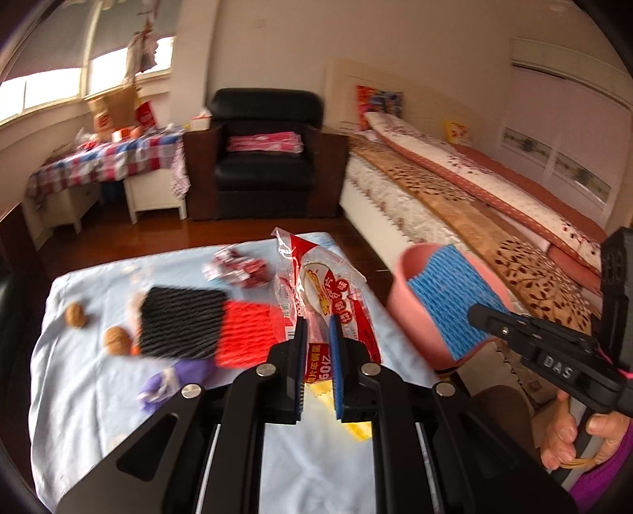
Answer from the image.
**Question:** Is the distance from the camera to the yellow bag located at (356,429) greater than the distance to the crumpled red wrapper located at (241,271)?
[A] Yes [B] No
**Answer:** B

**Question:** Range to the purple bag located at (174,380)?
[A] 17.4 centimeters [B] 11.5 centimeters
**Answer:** A

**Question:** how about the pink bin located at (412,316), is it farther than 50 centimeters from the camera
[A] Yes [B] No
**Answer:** B

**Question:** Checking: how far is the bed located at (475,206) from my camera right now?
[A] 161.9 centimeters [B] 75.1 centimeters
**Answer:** B

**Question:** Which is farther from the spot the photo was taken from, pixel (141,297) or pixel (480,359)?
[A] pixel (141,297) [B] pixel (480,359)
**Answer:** B

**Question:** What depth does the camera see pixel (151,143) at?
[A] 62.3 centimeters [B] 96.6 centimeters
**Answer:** B

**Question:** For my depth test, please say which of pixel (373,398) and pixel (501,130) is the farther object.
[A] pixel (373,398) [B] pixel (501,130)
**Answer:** B

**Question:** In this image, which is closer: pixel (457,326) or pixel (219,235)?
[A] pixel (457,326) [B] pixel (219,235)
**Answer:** A

